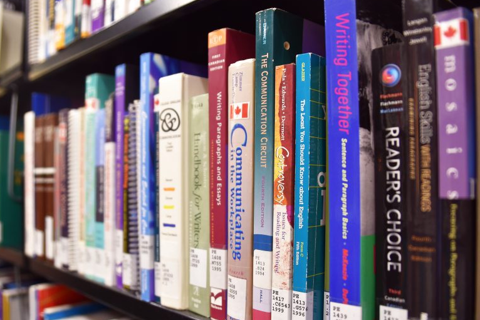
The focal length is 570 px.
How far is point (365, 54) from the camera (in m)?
0.418
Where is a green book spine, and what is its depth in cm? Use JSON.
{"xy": [199, 206], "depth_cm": 53.9}
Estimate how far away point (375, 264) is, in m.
0.415
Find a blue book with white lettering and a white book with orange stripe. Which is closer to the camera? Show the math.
Blue book with white lettering: pixel (309, 199), depth ≈ 44.3 cm
White book with orange stripe: pixel (175, 185), depth ≈ 55.5 cm
Comparison: 44.3 < 55.5
Answer: blue book with white lettering
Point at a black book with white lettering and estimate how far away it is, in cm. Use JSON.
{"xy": [390, 200], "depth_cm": 40.7}
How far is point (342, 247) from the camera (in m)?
0.417
